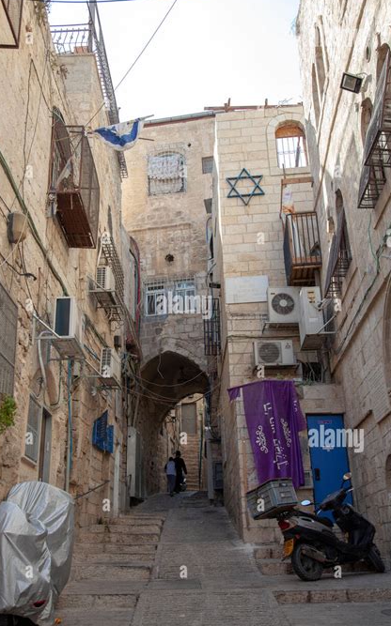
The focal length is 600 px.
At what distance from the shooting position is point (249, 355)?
470 inches

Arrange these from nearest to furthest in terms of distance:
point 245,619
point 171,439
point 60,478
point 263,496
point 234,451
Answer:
point 245,619 → point 263,496 → point 60,478 → point 234,451 → point 171,439

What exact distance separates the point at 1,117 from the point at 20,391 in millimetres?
3273

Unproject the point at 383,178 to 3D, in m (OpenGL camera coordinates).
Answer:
(2.23, 1.59, -7.22)

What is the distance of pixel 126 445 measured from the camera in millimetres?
16513

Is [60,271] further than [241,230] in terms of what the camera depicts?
No

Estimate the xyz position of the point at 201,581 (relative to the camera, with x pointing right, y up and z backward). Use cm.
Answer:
(8, -332, -733)

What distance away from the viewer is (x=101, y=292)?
40.0 feet

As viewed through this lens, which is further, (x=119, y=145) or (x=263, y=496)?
(x=119, y=145)

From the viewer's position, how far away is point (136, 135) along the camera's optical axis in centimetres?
975

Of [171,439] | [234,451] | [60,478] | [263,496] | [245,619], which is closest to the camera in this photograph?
[245,619]

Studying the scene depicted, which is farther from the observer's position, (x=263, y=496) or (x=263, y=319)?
(x=263, y=319)

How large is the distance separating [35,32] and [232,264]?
5880 millimetres

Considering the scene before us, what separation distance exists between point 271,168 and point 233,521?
7.65 meters

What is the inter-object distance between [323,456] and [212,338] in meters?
6.58

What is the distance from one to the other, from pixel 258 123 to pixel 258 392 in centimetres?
658

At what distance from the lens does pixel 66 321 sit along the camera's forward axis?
8.86 metres

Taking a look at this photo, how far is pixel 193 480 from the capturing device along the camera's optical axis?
27.1 meters

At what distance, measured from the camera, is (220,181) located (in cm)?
1345

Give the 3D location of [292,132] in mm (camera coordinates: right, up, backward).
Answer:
(2308, 4283, -14442)

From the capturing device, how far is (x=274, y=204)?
13.2 metres

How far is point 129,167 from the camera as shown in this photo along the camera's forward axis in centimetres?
2420

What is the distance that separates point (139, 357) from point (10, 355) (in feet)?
42.4
